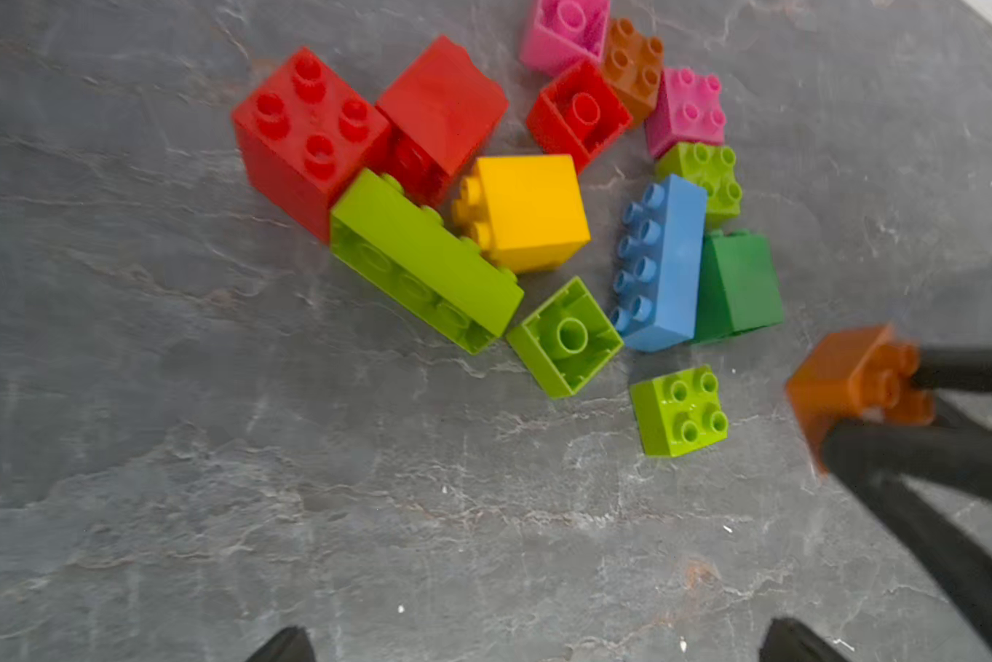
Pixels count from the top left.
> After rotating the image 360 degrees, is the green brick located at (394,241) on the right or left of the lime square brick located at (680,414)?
left
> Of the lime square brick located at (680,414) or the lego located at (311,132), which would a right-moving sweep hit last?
the lime square brick
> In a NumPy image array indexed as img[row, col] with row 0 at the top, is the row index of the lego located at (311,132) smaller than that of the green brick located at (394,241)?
yes
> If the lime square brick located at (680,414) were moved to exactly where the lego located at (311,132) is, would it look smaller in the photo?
no
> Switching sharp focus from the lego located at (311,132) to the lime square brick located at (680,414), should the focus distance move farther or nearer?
farther
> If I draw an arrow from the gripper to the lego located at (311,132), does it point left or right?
left
